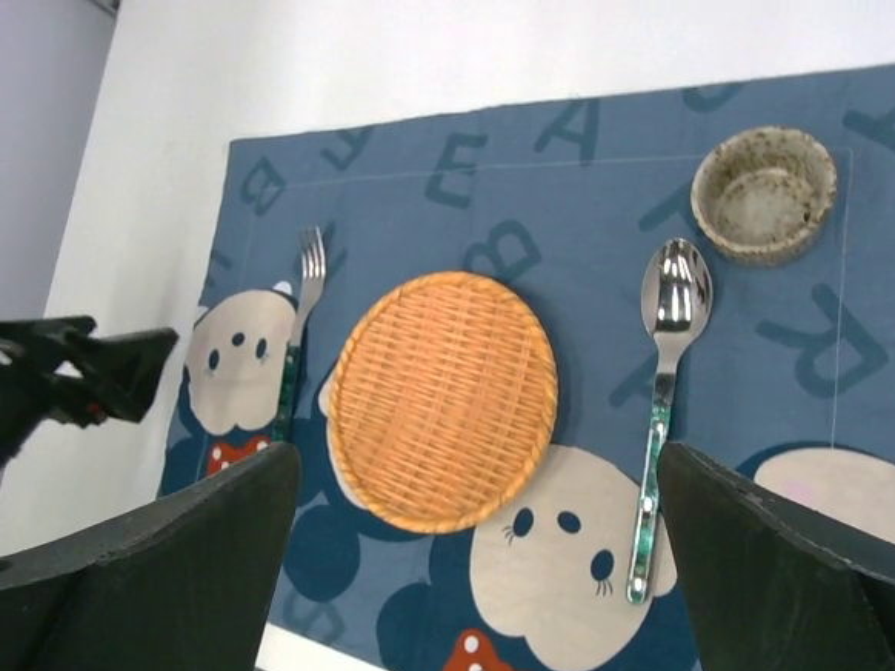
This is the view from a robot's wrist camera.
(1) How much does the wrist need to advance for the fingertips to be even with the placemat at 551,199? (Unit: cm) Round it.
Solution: Still 28 cm.
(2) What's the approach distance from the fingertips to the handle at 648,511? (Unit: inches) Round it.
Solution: Approx. 3 in.
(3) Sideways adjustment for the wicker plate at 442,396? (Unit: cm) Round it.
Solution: Roughly 3 cm left.
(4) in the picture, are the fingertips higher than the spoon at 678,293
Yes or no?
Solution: No.
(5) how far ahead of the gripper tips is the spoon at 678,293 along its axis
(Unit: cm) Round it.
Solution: The spoon at 678,293 is 18 cm ahead.
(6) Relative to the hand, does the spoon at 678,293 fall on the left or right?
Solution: Right, I think.
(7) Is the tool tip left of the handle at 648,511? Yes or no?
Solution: yes
